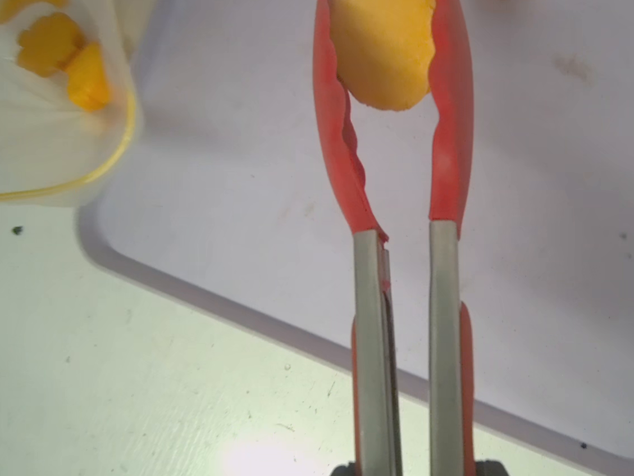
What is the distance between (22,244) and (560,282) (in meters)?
0.343

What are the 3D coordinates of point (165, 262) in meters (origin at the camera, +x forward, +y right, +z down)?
(0.258, -0.091, 0.016)

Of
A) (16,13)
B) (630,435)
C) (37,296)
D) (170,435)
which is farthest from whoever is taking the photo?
(16,13)

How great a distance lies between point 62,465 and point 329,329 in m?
0.188

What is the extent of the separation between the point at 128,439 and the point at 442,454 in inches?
9.27

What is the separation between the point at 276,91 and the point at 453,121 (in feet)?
0.600

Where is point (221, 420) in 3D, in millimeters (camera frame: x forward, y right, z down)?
(231, -54, 102)

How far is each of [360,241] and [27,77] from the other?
0.322m

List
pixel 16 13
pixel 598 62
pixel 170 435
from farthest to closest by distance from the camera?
pixel 16 13
pixel 170 435
pixel 598 62

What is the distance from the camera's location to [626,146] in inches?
7.25

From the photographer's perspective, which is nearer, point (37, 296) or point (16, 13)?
point (37, 296)

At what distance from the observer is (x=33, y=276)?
0.288 meters

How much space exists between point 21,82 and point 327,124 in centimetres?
30.2

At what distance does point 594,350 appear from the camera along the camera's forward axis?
0.172 m

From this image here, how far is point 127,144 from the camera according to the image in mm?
281

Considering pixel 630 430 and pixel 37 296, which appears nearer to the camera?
pixel 630 430

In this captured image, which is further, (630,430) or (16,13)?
(16,13)

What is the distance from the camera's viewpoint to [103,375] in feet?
0.855

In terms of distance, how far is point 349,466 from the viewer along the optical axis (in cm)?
8.5

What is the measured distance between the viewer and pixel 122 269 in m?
0.266

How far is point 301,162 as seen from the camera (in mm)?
240

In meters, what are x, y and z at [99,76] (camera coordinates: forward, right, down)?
(0.290, -0.139, -0.098)

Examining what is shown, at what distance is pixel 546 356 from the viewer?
17.8 cm
